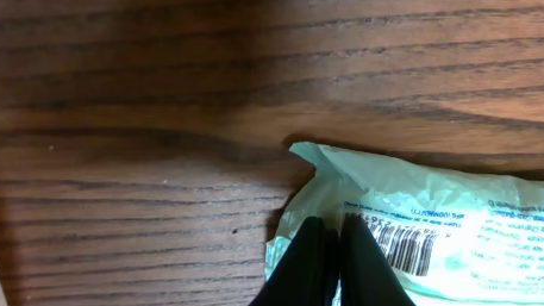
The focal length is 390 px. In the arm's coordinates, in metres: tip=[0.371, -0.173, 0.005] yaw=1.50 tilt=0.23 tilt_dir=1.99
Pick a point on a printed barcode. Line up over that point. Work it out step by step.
Printed barcode: at (407, 245)
Going straight down, the gripper lands at: (314, 206)
Error right in the picture ≈ 0.020 m
Error up in the picture ≈ -0.001 m
Picture right, in the arm's axes = (cos(yaw), sin(yaw)) = (cos(1.50), sin(1.50)) = (0.071, 0.997)
Picture up, in the arm's axes = (-sin(yaw), cos(yaw)) = (-0.997, 0.071)
Move = error right × picture right + error up × picture up = 0.020 × (0.071, 0.997) + (-0.001) × (-0.997, 0.071) = (0.002, 0.020) m
New position = tip + move = (0.371, -0.173) + (0.002, 0.020) = (0.373, -0.153) m
Distance to move = √(0.002² + 0.020²) = 0.02010 m
Already lined up (within 0.02 m)? 0.02010 ≥ 0.02, so no
